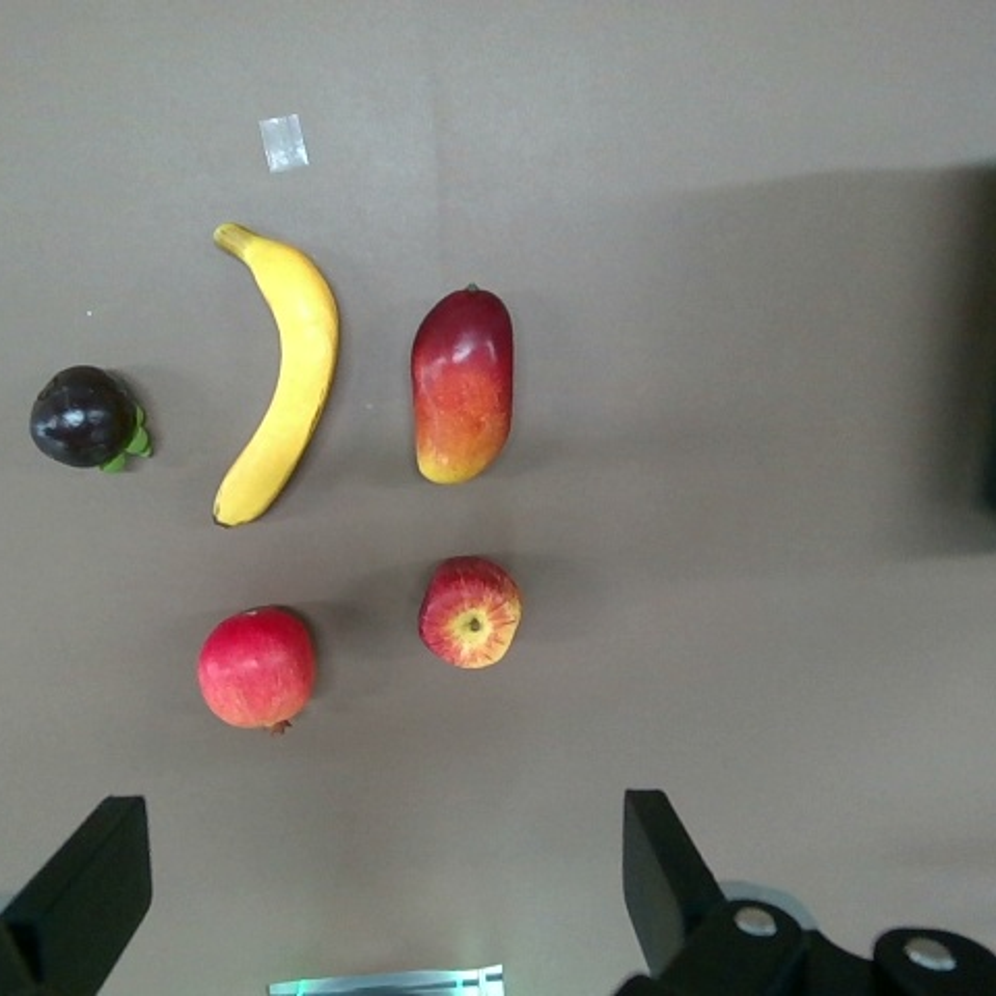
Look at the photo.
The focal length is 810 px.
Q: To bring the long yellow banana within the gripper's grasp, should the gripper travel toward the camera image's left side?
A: yes
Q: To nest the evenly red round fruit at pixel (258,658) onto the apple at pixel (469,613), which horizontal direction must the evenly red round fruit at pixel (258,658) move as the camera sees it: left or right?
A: right
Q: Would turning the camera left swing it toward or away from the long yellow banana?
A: toward
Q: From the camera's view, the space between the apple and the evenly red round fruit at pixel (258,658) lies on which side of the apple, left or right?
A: left
